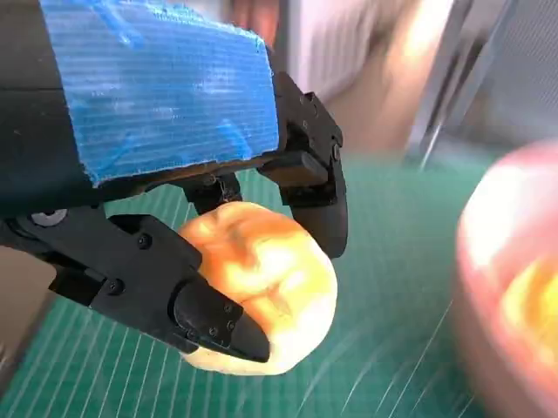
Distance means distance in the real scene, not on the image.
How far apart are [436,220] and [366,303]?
0.367 feet

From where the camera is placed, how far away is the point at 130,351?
0.695 feet

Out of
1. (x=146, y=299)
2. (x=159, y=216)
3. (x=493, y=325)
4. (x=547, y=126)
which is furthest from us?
(x=547, y=126)

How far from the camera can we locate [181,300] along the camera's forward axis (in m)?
0.09

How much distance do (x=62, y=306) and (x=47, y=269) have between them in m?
0.04

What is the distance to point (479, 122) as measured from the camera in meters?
0.93

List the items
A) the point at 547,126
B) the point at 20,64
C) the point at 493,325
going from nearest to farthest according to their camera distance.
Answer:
the point at 20,64
the point at 493,325
the point at 547,126

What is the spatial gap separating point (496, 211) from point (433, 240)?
7.8 cm

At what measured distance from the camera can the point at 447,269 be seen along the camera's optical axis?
0.26 metres

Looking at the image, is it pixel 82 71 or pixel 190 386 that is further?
pixel 190 386

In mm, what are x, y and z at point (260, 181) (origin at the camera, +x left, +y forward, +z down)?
(17, 334, -29)

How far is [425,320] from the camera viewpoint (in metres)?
0.23

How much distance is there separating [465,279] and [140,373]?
0.18 metres

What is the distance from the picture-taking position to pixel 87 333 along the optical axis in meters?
0.22

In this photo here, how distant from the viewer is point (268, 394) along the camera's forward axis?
196 mm

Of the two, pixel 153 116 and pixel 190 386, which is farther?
pixel 190 386

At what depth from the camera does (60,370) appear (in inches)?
7.99

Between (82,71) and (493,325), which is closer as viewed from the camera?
(82,71)

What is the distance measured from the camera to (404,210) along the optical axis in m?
0.31

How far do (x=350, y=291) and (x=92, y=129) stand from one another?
0.724 feet

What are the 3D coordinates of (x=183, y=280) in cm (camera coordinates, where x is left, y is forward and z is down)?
(2.5, 9.1, 1.9)

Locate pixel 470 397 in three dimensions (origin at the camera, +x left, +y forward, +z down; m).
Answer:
(-0.111, 0.195, 0.108)

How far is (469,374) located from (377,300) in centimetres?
6.8
